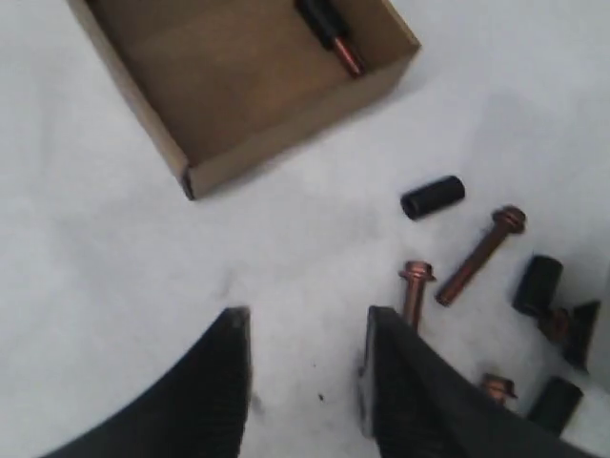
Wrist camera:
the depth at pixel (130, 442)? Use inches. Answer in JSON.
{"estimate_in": 2.5}
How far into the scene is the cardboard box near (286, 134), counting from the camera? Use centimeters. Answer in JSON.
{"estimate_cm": 24.9}
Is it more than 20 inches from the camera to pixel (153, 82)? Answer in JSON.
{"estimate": false}
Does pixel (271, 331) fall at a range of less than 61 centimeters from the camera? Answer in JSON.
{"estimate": true}
